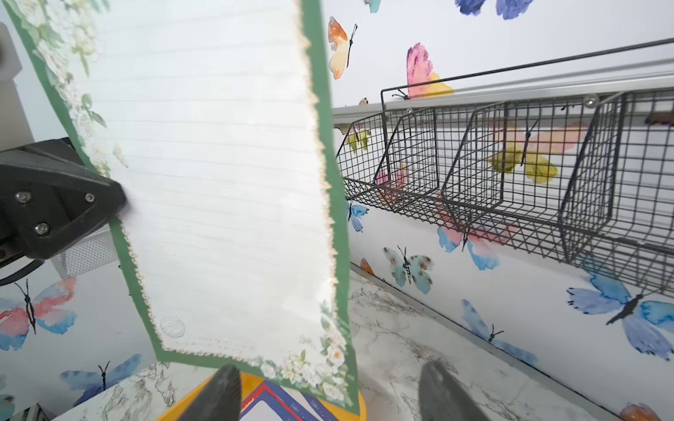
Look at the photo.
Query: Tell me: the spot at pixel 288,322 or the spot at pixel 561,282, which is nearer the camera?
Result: The spot at pixel 288,322.
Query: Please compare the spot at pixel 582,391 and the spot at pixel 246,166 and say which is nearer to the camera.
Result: The spot at pixel 246,166.
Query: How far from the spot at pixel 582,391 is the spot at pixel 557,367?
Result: 37 millimeters.
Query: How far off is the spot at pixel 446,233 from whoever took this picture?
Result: 571 millimeters.
